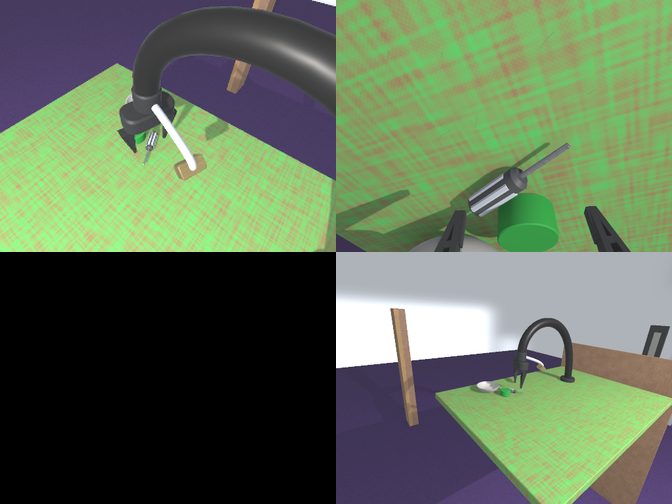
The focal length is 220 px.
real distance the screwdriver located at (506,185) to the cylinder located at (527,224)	0.04 metres
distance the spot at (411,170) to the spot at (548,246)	0.13 metres
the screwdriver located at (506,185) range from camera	0.16 metres
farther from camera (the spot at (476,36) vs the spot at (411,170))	the spot at (411,170)
